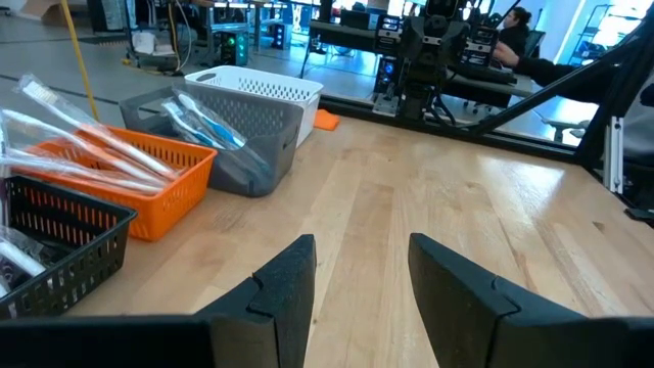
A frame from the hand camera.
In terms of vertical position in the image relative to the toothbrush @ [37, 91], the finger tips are further down.
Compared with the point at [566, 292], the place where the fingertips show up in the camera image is higher.
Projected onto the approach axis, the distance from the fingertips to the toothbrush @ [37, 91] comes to 26.5 cm.
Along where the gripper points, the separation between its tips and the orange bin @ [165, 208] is 17.3 cm.
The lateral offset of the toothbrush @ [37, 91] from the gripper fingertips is 32.2 cm left.
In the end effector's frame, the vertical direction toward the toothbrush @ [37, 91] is up.
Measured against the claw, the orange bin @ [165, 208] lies left.
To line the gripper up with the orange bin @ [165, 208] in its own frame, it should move 15.8 cm left and 6.2 cm down.
